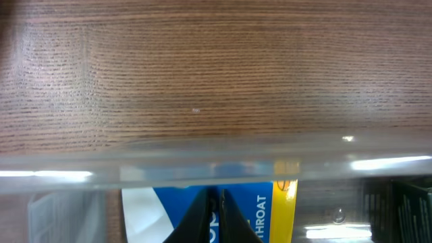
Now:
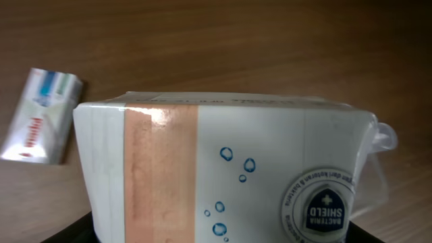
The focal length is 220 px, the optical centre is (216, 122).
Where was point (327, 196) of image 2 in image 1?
moved
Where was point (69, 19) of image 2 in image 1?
out of view
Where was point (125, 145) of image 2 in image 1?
moved
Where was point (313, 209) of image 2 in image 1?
on the gripper
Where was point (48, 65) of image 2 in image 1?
out of view
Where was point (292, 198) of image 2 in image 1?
moved
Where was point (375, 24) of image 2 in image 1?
out of view
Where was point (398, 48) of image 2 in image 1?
out of view
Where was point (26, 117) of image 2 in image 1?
out of view
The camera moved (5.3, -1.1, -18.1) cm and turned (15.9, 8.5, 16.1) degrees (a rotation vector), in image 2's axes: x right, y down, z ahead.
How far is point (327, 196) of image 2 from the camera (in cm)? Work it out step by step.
In image 1: it moved, so can't triangulate
Estimated depth ≈ 6.0 cm
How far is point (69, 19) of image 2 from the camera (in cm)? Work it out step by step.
In image 1: out of view, so can't triangulate
Estimated depth ≈ 33.5 cm
